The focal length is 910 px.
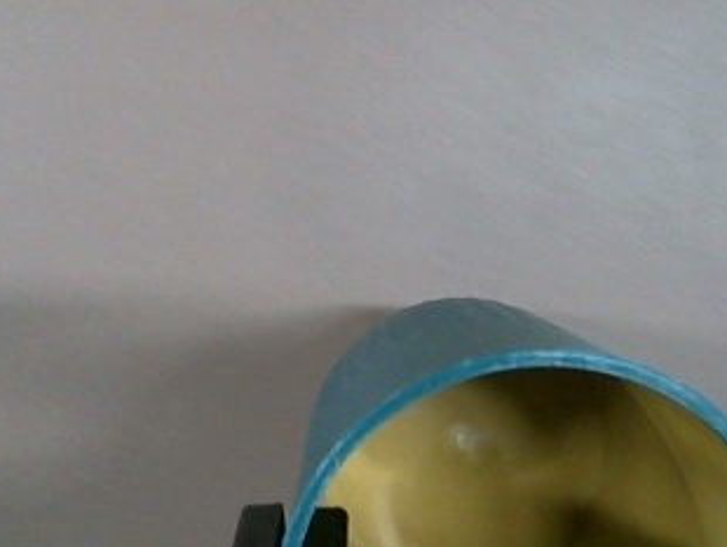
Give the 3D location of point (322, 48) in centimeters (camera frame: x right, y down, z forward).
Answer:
(-1.2, -6.7, 26.5)

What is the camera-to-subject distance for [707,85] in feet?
0.892

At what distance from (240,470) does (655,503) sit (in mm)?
125

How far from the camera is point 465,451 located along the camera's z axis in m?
0.222

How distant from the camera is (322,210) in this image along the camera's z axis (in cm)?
26.8

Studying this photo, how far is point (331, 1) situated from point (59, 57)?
0.267 ft

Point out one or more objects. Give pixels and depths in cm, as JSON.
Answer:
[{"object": "cup", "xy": [582, 529], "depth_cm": 21.9}]

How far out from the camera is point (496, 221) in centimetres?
27.1

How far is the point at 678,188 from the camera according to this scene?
0.273 metres

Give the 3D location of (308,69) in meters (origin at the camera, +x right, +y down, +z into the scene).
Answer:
(-0.016, -0.060, 0.265)

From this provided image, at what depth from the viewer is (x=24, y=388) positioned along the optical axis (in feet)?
0.873

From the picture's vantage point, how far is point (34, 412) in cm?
26.6

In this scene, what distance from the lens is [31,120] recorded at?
261 millimetres

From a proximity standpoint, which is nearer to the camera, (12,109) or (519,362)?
(519,362)

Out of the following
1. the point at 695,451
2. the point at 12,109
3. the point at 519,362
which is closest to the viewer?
the point at 519,362

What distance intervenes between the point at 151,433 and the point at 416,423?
8.9cm

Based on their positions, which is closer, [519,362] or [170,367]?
[519,362]

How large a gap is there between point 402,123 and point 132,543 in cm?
14.7
